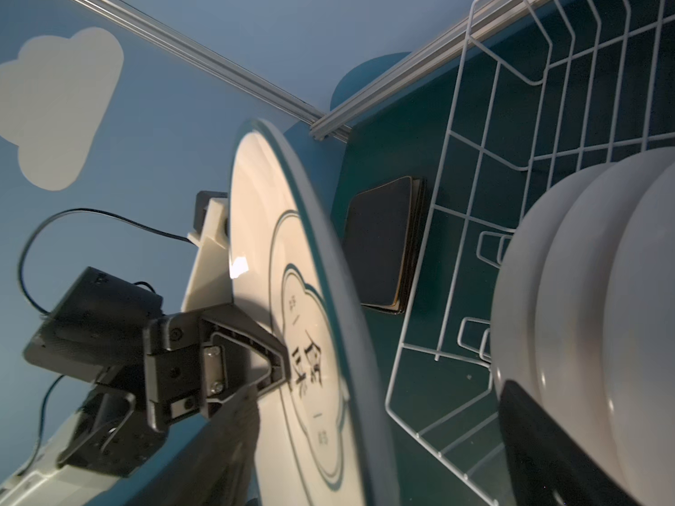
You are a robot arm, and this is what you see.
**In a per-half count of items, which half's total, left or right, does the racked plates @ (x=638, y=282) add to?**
right

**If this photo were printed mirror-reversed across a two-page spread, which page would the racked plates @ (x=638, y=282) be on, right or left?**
left

